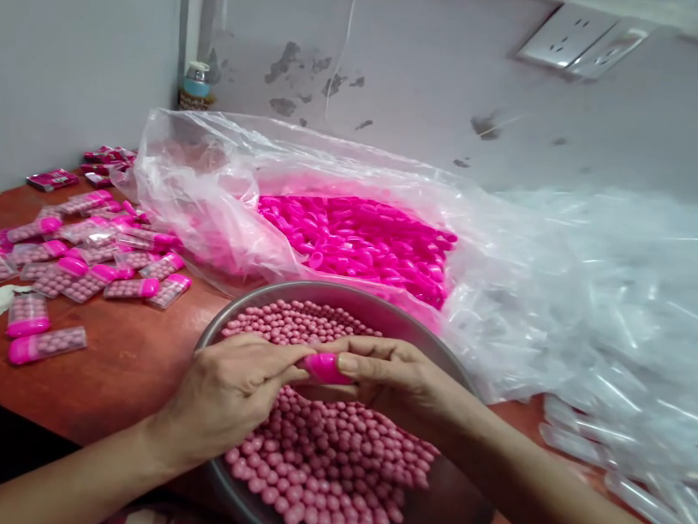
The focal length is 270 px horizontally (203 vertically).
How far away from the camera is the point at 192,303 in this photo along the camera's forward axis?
0.35m

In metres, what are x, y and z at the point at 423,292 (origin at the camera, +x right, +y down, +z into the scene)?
(0.108, 0.064, 0.499)

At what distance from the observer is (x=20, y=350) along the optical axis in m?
0.19

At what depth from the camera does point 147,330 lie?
0.29 m

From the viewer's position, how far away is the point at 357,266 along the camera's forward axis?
1.502ft

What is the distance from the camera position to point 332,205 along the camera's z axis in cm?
53.4

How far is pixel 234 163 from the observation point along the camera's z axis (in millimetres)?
446

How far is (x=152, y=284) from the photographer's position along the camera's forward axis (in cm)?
30.8

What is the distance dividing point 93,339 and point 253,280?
0.23 meters

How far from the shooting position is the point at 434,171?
562mm

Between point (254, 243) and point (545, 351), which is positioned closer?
point (254, 243)

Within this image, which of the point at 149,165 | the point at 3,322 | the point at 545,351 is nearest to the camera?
the point at 3,322

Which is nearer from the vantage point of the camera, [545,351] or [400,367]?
[400,367]

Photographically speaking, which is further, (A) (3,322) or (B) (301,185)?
(B) (301,185)

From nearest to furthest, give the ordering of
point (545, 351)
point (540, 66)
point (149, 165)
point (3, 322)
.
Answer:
point (3, 322)
point (149, 165)
point (545, 351)
point (540, 66)

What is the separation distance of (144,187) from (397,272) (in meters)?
0.44

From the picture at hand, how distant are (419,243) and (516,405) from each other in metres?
0.34

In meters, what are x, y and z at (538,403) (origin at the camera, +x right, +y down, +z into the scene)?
(0.269, 0.286, 0.544)

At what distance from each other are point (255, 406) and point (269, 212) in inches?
15.35

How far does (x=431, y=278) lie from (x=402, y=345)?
11.10 inches

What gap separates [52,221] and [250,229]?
312 mm

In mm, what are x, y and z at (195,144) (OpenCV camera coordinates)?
(-283, -304, 441)

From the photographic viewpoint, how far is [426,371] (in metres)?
0.21
